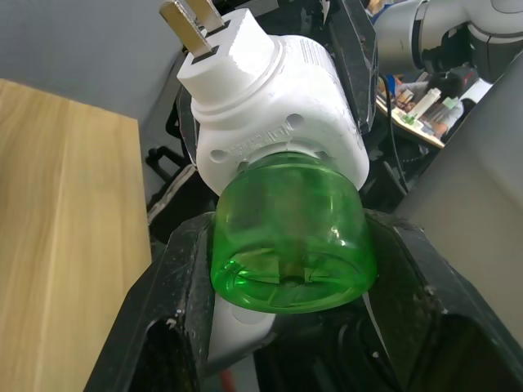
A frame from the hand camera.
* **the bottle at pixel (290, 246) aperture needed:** 1.5 inches
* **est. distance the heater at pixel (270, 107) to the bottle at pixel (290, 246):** 1.5 inches
